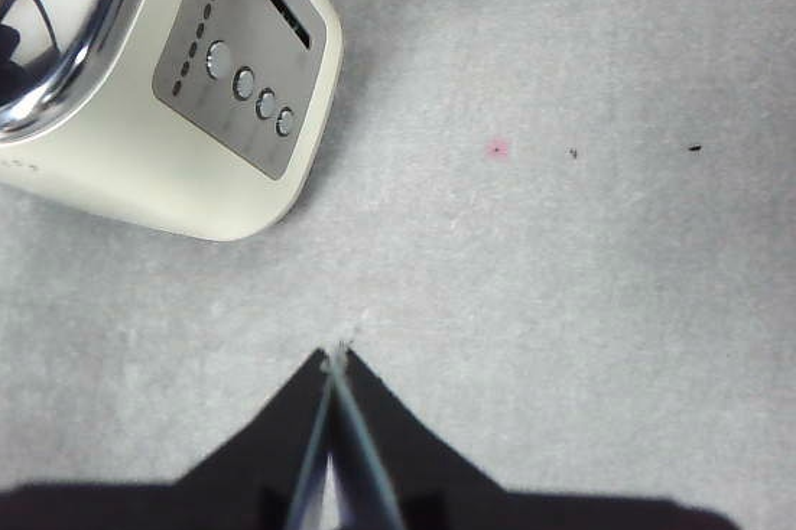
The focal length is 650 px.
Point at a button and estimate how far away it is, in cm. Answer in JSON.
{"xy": [218, 61], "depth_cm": 25.1}
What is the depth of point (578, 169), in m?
0.322
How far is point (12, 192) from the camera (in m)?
0.437
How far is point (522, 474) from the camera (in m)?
0.303
